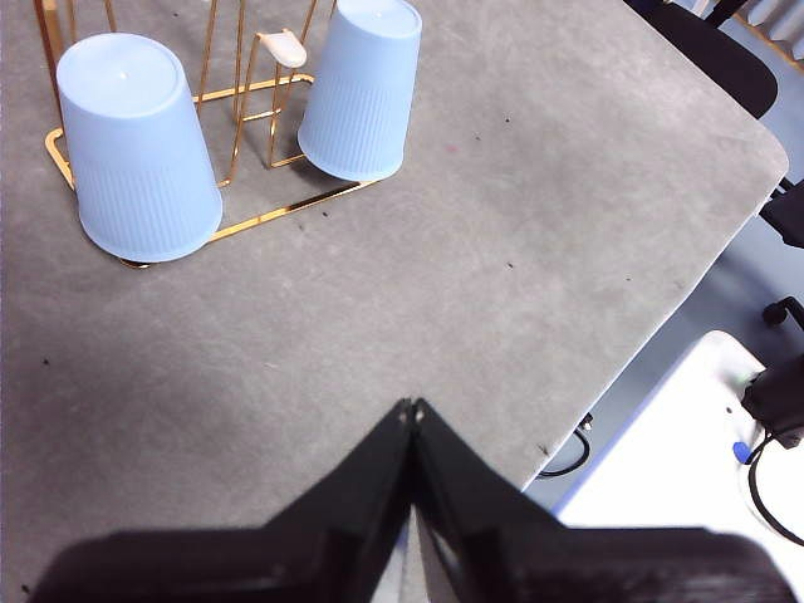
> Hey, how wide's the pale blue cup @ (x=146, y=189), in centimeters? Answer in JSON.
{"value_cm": 7}
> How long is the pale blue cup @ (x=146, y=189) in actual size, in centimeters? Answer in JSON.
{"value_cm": 13}
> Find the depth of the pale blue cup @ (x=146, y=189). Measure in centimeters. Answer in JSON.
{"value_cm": 31}
